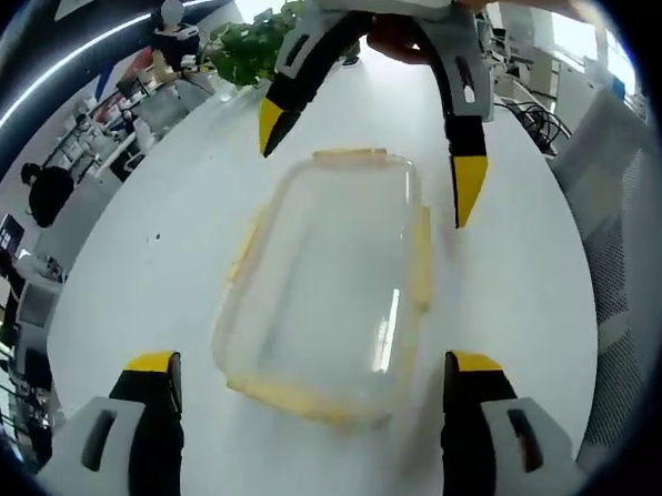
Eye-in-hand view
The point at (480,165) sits four inches from the camera.
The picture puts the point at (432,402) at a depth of five inches.
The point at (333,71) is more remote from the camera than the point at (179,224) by ten inches.
